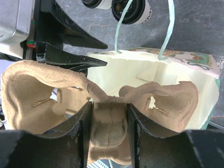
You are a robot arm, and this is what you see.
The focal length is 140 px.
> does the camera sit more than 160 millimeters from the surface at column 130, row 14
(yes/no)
yes
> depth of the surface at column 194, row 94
139 millimeters
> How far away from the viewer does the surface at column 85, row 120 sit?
96 millimeters
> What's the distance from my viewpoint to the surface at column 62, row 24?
174 millimeters
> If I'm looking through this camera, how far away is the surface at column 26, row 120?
143 millimeters
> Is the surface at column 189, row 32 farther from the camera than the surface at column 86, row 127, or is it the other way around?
the surface at column 189, row 32
